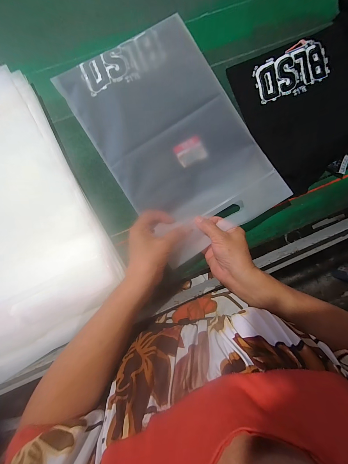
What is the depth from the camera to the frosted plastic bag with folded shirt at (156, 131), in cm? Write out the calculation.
Edge pixels: (126, 41), (243, 225)
True size across the view ≈ 36.4 cm
Apparent size = √((243 - 126)² + (225 - 41)²) = 218 px
Focal length ≈ 200 px
Distance = focal length · true size / apparent size = 200 · 36.4 / 218 = 33.4 cm
